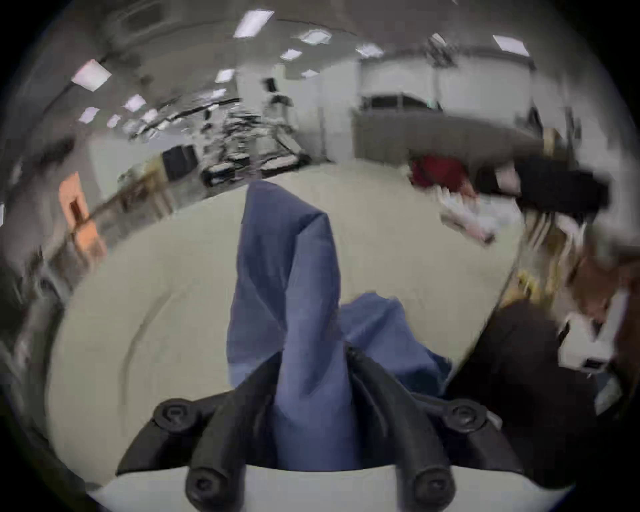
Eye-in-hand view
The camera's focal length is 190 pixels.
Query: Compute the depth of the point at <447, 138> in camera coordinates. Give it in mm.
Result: Around 593 millimeters
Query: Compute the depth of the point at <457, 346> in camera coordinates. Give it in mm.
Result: Around 204 millimeters
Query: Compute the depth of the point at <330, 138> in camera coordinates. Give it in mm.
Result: Around 2811 millimeters
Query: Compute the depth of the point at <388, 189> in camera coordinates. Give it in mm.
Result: Around 650 millimeters
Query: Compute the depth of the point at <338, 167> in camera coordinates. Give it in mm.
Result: Around 979 millimeters
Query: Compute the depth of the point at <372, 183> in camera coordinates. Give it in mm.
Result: Around 716 millimeters
